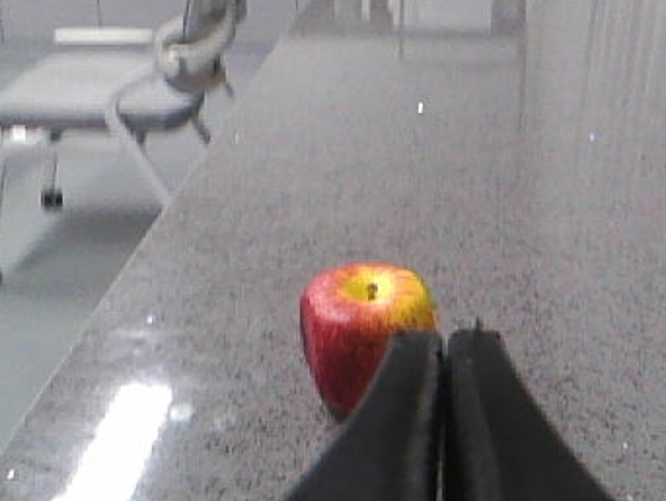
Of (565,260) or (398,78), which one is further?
(398,78)

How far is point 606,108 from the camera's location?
93.3 centimetres

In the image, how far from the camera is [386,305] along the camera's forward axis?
1.528 feet

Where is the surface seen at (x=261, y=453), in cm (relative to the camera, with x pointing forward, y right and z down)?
(46.9, -3.2, 9.4)

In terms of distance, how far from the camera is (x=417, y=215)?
2.334ft

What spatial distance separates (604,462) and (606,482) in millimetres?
15

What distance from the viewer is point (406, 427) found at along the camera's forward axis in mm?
99

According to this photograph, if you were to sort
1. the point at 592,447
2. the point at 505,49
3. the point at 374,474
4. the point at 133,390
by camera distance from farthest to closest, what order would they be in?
the point at 505,49
the point at 133,390
the point at 592,447
the point at 374,474

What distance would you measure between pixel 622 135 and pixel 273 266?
39.4cm

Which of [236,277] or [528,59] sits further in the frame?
[528,59]

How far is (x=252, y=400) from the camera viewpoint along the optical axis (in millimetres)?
508

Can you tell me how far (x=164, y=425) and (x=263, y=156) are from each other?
0.383 meters

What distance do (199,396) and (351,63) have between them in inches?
26.13

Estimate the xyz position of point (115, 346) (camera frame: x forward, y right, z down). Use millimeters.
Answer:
(563, -119, 52)

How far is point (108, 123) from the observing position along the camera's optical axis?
7.491 feet

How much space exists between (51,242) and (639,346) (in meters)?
2.320

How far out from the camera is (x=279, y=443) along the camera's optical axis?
0.475 m

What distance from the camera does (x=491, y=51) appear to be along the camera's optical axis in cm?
114.3

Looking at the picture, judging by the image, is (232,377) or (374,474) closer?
(374,474)

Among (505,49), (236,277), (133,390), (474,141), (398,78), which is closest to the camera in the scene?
(133,390)

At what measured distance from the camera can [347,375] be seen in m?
0.466

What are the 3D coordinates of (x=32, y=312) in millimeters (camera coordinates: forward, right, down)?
(2333, -680, 137)

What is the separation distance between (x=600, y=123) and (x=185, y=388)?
1.745ft
